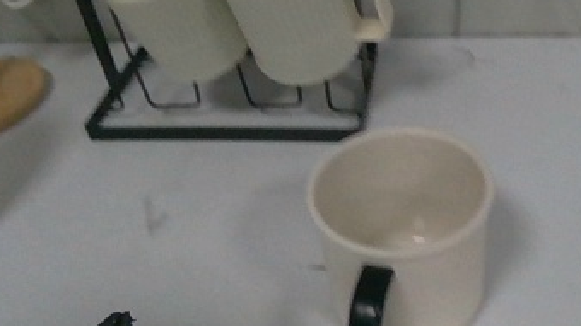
In this picture, the cup at 400,198 is left of the gripper or right?
a: right
b: left

a

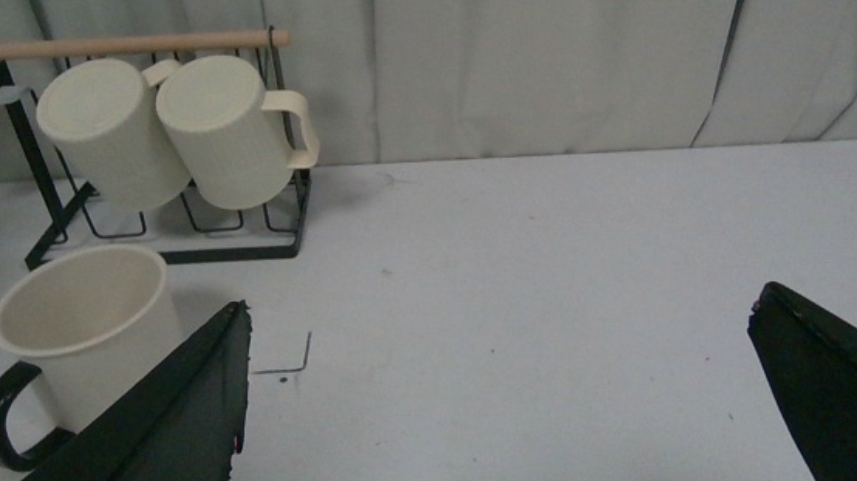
In this picture, the cup at 90,322 is left of the gripper or right?
a: right
b: left

b

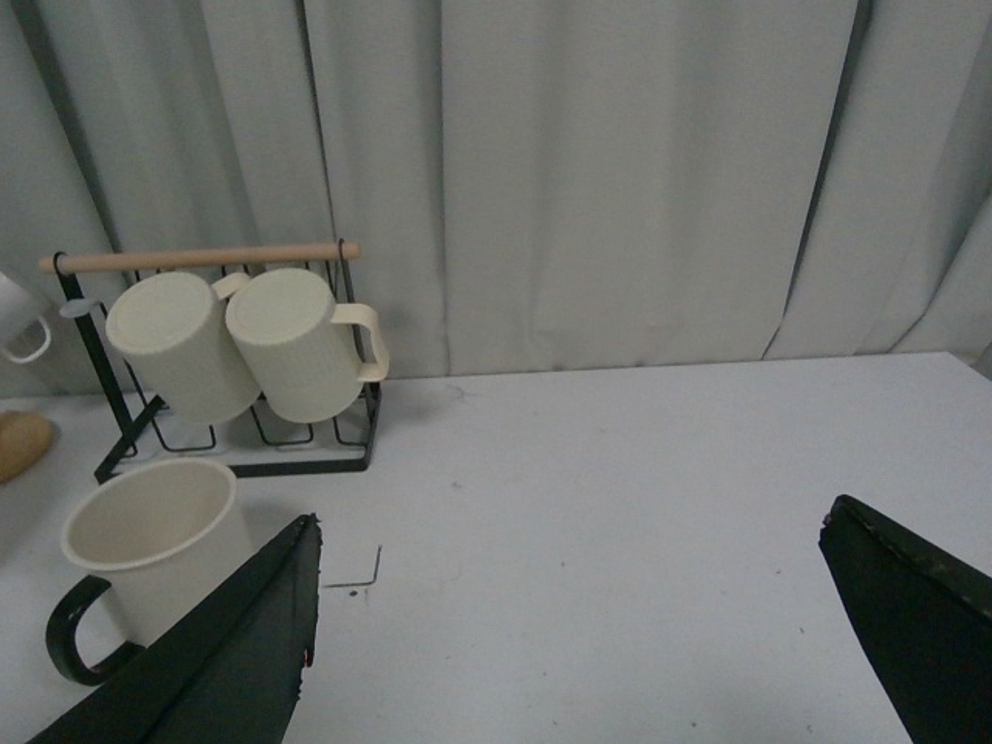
In this picture, the cup at 160,535 is left of the gripper or right?
a: right
b: left

b

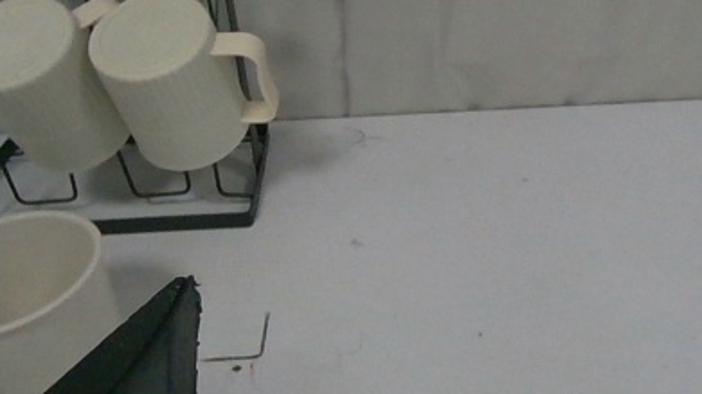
In this picture, the cup at 161,58 is left of the gripper or right?
a: left
b: right

a

